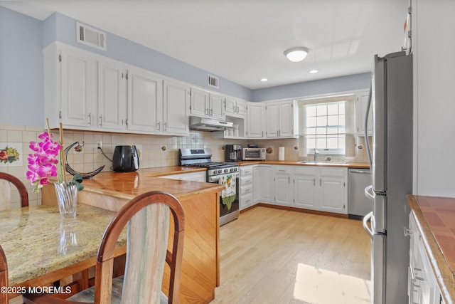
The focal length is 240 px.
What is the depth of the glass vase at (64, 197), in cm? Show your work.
Edge pixels: (65, 181), (65, 218)
Real size ~ 20.6 cm
Apparent size = 218 - 181 = 37 px
Depth = focal length * real size / apparent size = 240 * 20.6 / 37 = 133.6 cm
